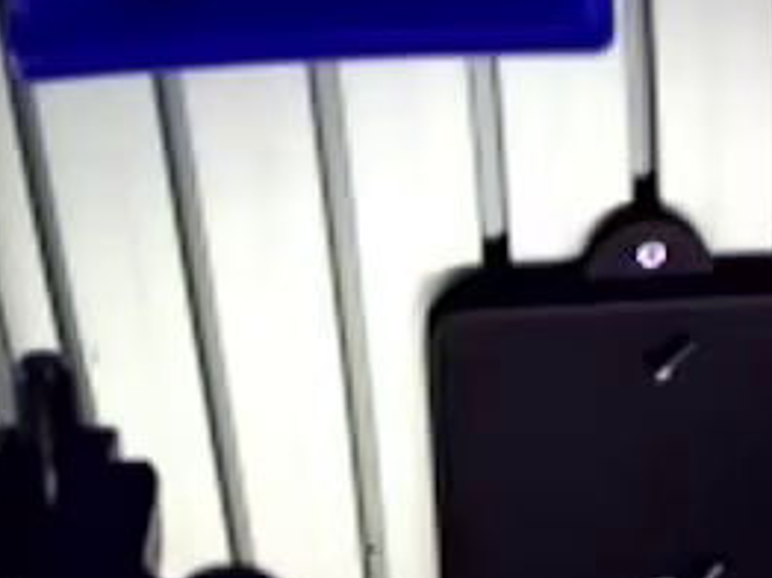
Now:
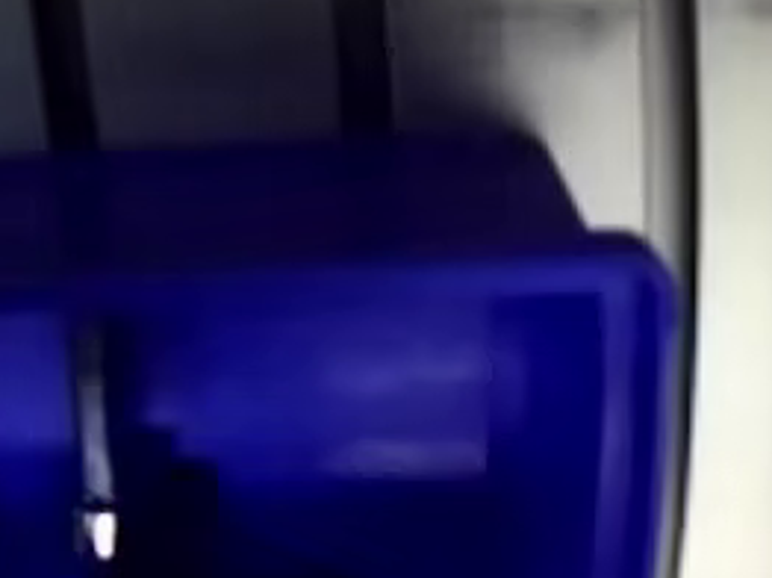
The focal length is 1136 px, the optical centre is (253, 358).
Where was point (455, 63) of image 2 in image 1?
out of view
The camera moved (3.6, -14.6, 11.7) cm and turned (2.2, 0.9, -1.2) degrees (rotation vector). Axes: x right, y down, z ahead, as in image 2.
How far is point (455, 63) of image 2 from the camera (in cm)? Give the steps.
In image 1: out of view, so can't triangulate
Depth by eye ~ 17.4 cm
